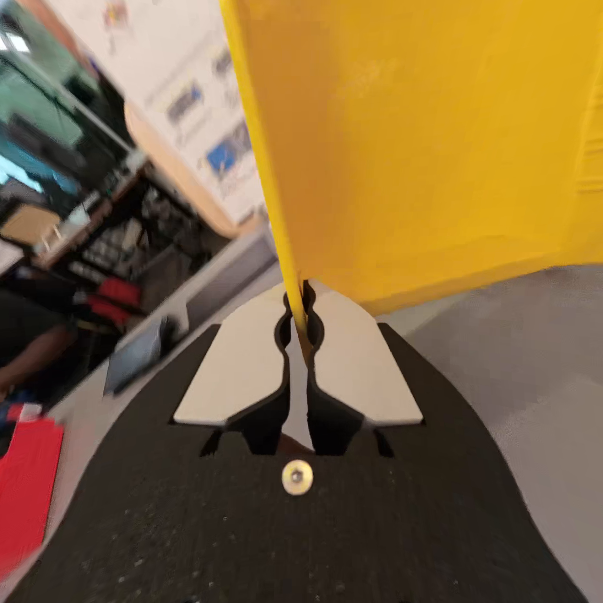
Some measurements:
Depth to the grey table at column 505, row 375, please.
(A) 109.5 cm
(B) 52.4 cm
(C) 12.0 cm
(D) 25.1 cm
D
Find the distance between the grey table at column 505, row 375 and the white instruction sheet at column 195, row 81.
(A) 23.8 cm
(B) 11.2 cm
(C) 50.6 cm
C
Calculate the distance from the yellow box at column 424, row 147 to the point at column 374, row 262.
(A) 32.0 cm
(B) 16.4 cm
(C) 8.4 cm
C
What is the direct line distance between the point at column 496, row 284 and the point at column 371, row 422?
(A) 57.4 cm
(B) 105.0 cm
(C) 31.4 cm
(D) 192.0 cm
C
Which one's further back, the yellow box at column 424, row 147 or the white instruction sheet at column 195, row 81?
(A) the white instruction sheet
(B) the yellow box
A
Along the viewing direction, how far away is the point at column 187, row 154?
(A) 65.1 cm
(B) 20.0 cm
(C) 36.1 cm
C
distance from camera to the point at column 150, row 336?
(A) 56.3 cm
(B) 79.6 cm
A
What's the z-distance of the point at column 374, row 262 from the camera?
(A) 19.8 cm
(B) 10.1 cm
A
